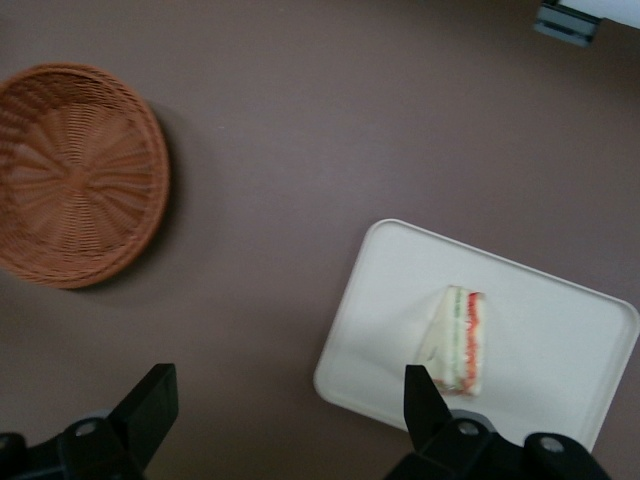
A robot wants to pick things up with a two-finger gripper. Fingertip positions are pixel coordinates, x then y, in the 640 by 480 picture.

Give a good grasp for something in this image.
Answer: [[418, 369], [485, 397]]

